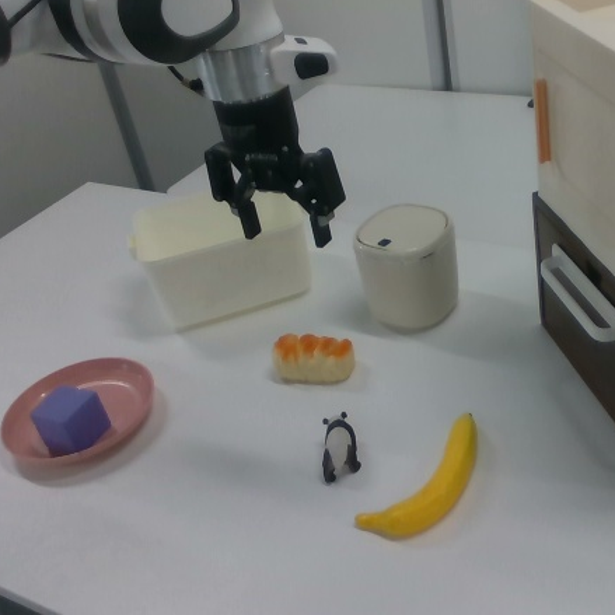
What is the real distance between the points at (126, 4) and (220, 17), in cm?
7.8
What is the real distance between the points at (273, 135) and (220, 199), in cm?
12.7
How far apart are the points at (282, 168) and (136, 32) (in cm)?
21.1
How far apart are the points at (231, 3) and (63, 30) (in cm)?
14.2
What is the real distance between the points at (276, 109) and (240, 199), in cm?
12.5
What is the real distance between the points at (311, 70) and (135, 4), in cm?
18.6
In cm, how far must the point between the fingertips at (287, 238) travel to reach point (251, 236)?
4.4
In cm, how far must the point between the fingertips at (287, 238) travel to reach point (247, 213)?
5.2
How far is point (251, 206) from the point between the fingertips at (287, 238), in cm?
5.4
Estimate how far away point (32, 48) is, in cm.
71.9
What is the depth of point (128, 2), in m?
0.658
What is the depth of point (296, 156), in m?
0.839
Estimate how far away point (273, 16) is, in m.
0.779
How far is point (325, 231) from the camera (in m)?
0.867
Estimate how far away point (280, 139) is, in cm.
81.9
